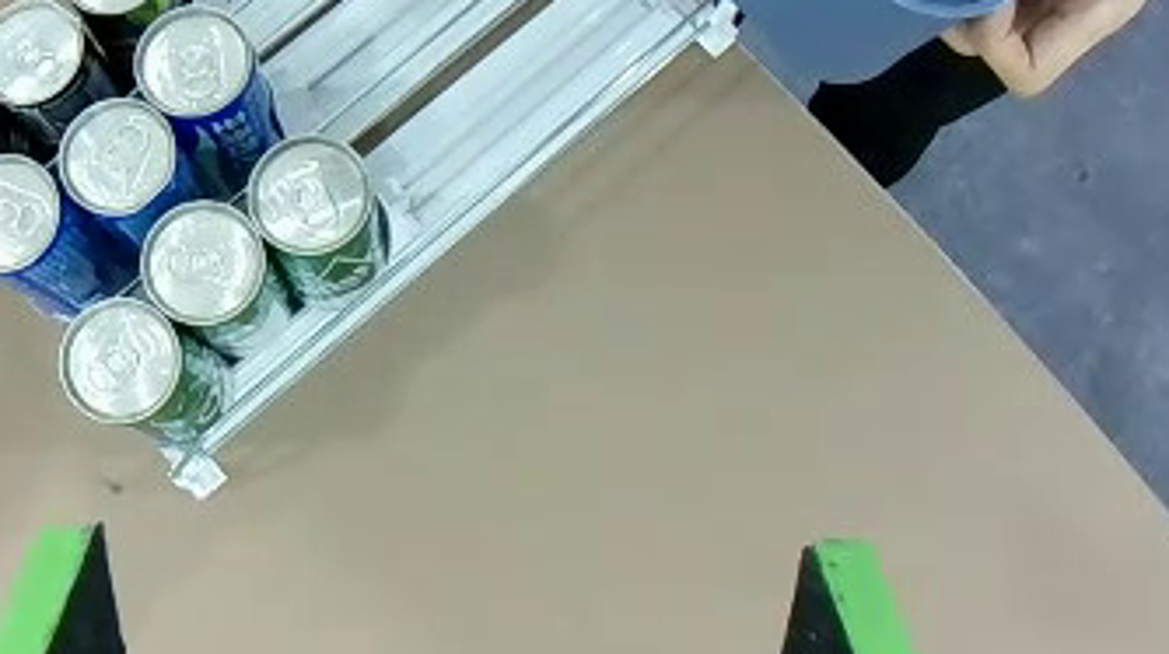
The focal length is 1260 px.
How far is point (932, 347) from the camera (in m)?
0.641
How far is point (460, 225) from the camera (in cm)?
65.0
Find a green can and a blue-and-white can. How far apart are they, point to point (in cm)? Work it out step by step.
Green can: at (313, 201), depth ≈ 51.6 cm
Blue-and-white can: at (204, 78), depth ≈ 52.9 cm
Offset in the image plane ≈ 7.1 cm
Depth offset = 52.9 - 51.6 = 1.3 cm
Straight-line distance = √(offset in the image plane² + depth offset²) = √(7.1² + 1.3²) = 7.2 cm
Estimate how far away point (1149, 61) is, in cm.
165.5
